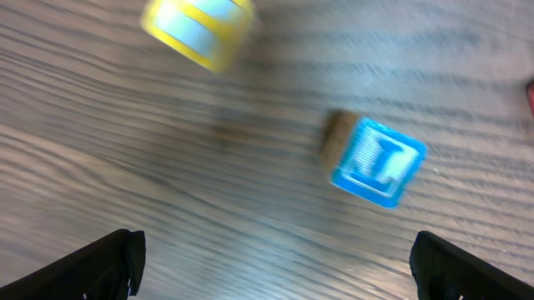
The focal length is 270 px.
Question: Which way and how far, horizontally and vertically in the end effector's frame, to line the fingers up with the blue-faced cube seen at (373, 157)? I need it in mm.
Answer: Right by 42 millimetres, then up by 23 millimetres

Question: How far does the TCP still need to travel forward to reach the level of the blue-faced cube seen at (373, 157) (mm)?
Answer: ~23 millimetres

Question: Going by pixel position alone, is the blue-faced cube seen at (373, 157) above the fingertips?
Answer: Yes

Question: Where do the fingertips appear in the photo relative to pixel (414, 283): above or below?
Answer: Above

